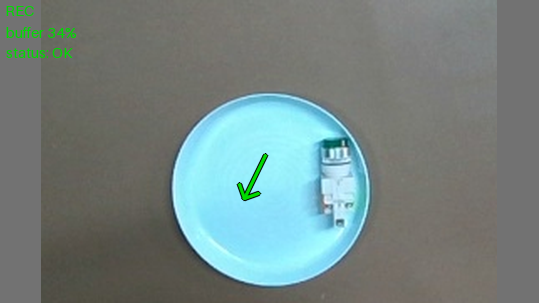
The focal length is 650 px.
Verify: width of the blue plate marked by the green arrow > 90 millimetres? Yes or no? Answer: yes
